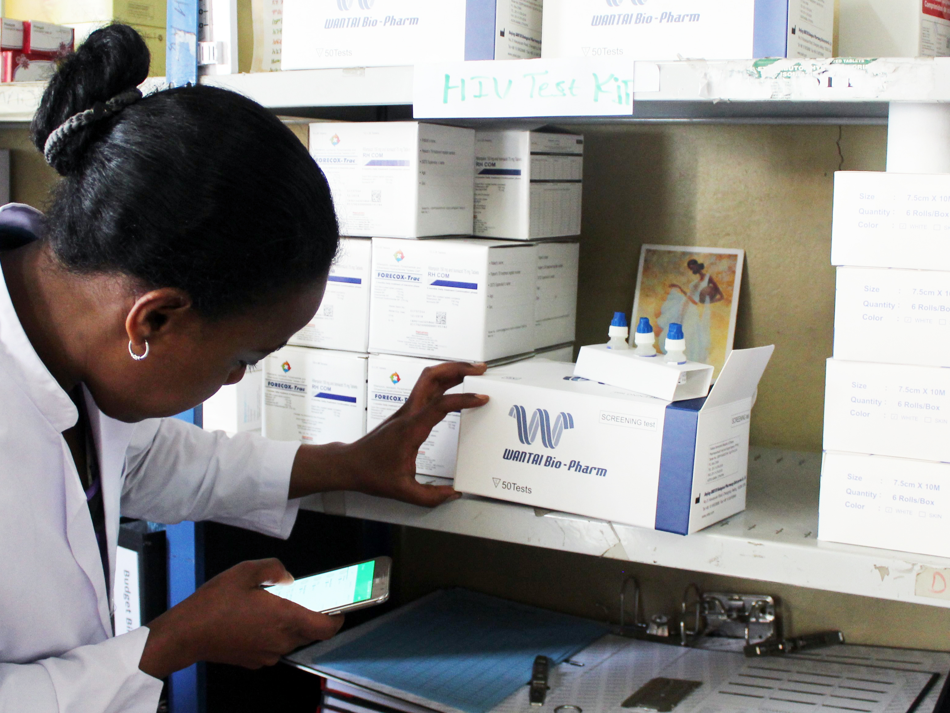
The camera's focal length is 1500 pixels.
The object referred to as the wantai bio-pharm box seen at <610, 445> is roughly 0.23 m long.
The range from the camera to the wantai bio-pharm box seen at <610, 445> is 1.21 m.
